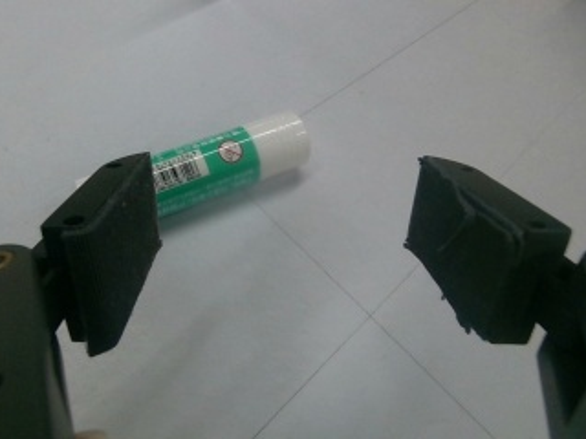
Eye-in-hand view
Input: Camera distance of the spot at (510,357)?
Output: 0.162m.
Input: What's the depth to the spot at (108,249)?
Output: 0.078m.
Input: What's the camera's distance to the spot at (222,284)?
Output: 0.156m.
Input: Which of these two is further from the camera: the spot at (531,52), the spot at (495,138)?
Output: The spot at (531,52).
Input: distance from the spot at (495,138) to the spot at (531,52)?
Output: 0.089m.
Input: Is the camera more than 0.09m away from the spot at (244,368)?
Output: Yes.
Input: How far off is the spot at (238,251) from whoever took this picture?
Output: 0.165m.
